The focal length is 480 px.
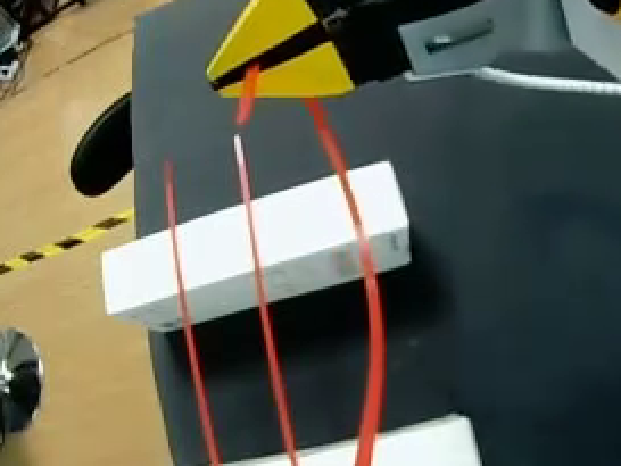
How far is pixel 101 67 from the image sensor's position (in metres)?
1.837

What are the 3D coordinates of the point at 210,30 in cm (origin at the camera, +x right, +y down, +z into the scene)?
(-15.2, -30.1, 66.2)

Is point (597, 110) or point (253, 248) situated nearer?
point (253, 248)

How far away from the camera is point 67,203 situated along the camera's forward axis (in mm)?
1627

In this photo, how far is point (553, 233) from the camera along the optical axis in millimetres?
458

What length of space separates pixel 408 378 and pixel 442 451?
0.129 m

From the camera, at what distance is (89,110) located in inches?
69.24

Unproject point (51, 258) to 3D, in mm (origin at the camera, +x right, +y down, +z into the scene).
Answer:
(-941, 70, 1566)

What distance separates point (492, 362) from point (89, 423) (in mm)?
1338

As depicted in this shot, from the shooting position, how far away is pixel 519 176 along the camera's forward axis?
19.18 inches

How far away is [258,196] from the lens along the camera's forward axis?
0.543 m

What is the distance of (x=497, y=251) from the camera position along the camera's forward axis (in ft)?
1.526

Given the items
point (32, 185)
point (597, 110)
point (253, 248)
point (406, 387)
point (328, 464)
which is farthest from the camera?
point (32, 185)

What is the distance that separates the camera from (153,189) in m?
0.581

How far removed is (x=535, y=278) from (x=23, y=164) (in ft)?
6.514

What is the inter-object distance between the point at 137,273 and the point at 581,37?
0.389 meters

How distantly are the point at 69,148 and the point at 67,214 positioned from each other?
0.291m

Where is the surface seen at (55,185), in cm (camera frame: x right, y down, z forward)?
(-98.4, -20.1, 167.4)

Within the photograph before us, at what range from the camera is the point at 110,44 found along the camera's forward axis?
1877 mm

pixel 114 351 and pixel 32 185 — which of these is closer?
pixel 114 351

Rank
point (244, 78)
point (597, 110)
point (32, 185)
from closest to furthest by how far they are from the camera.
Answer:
point (244, 78), point (597, 110), point (32, 185)

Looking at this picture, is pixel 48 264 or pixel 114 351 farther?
pixel 48 264

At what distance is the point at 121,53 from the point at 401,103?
1686 mm
